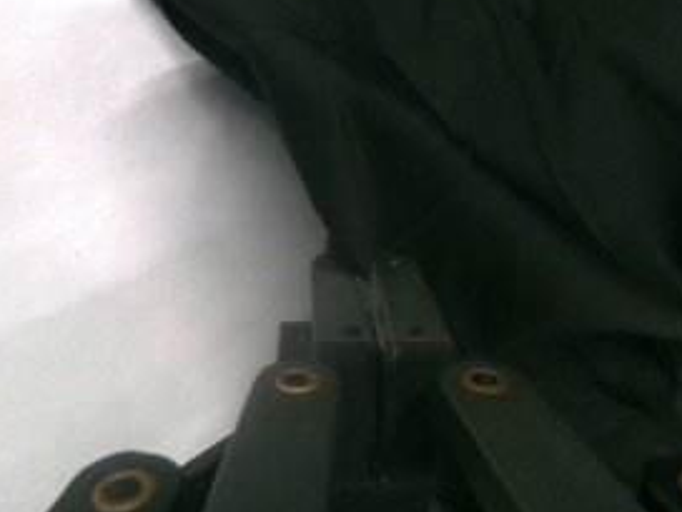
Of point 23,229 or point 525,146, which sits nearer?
point 23,229

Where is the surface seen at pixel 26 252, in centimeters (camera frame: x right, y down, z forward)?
(-6.2, -0.1, 10.3)

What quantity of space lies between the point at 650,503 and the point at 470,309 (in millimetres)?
78

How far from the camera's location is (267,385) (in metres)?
0.071

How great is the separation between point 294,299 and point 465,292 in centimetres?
4.2

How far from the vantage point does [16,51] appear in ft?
0.384

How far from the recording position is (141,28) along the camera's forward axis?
0.134 meters

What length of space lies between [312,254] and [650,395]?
0.090 m

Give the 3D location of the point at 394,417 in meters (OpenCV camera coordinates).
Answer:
(0.008, 0.023, 0.078)

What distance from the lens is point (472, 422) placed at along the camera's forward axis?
0.064m

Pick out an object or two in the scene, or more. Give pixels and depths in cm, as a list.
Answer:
- cloth [555, 149]: 17.2 cm

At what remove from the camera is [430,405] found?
7.7cm

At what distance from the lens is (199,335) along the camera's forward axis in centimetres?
11.2

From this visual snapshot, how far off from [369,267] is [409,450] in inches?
1.29

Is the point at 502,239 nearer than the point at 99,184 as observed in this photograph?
No

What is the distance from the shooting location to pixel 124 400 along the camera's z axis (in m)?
0.101

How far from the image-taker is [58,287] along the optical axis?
0.339 feet

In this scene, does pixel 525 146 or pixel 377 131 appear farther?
pixel 525 146
